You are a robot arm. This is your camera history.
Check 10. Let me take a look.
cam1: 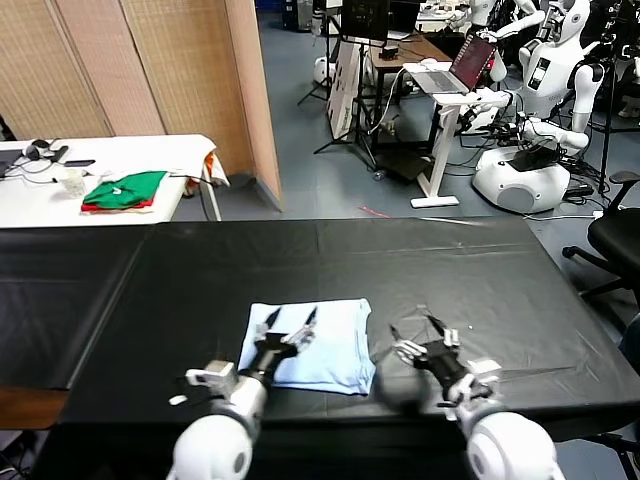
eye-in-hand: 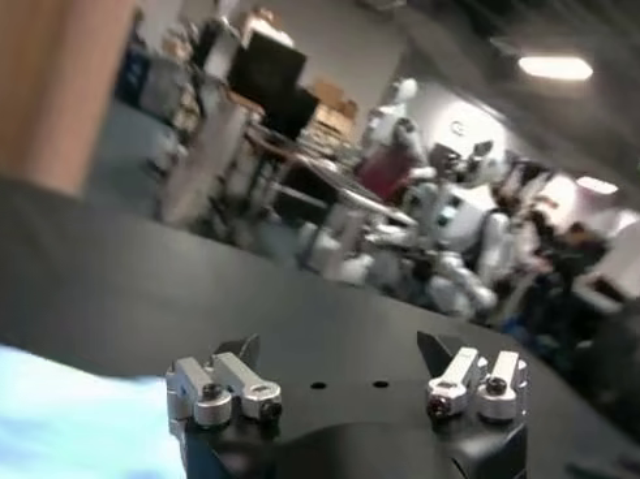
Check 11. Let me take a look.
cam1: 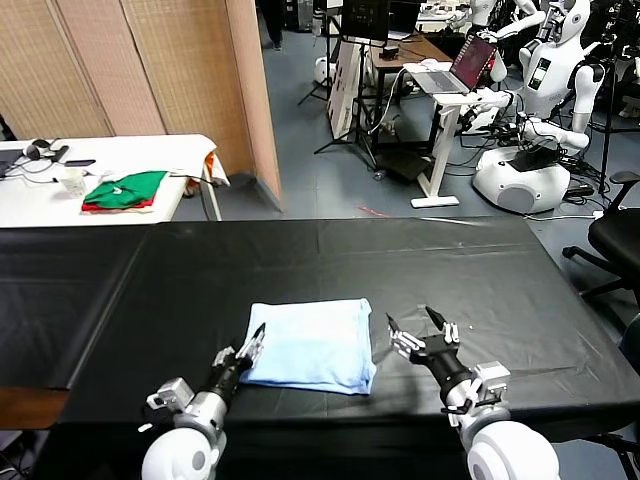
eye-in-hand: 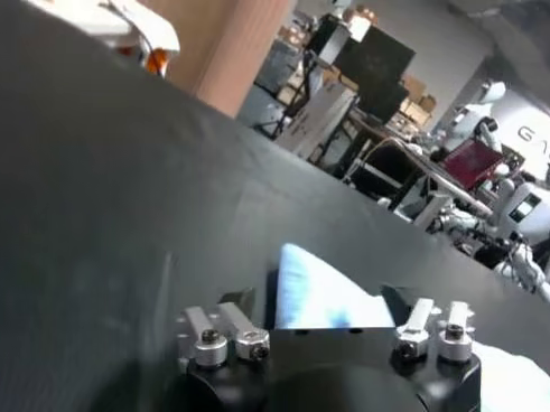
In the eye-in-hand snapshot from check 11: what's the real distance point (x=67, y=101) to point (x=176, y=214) roughly 0.5ft
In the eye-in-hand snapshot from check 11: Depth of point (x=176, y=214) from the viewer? roughly 0.9ft
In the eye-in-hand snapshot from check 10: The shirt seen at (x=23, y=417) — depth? roughly 0.8ft
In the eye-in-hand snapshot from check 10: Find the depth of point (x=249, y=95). roughly 7.0ft
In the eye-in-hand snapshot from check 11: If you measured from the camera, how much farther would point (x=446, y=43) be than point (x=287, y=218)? roughly 17.1ft
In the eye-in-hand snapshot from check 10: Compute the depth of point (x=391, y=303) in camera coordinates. roughly 2.3ft
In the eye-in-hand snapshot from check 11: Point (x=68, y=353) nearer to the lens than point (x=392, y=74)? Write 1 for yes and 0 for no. 1
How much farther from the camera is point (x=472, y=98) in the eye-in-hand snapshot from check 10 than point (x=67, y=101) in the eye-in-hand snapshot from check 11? 18.5ft
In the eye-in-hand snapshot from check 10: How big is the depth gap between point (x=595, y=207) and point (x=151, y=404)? roughly 16.8ft
